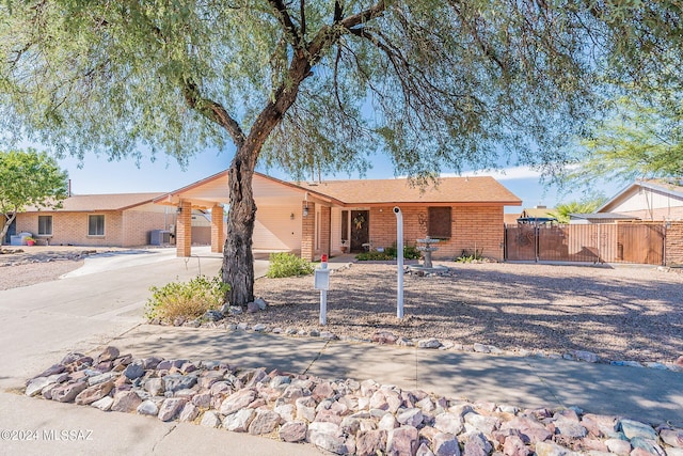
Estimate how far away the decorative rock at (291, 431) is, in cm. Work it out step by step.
Opposite edges: (278, 431), (307, 431)
Real size ≈ 21.5 cm
Apparent size = 307 − 278 = 29 px
Focal length ≈ 340 px
Distance = focal length × real size / apparent size = 340 × 21.5 / 29 = 252.1 cm
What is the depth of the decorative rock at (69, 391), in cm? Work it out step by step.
Opposite edges: (55, 401), (84, 381)
Real size ≈ 31.4 cm
Apparent size = √((84 − 55)² + (401 − 381)²) = 35 px
Distance = focal length × real size / apparent size = 340 × 31.4 / 35 = 305.0 cm
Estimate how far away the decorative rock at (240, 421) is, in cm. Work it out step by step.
Opposite edges: (224, 419), (252, 419)
Real size ≈ 22.2 cm
Apparent size = 252 − 224 = 28 px
Distance = focal length × real size / apparent size = 340 × 22.2 / 28 = 269.6 cm
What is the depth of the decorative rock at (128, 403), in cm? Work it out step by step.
Opposite edges: (113, 401), (142, 401)
Real size ≈ 24.1 cm
Apparent size = 142 − 113 = 29 px
Distance = focal length × real size / apparent size = 340 × 24.1 / 29 = 282.6 cm
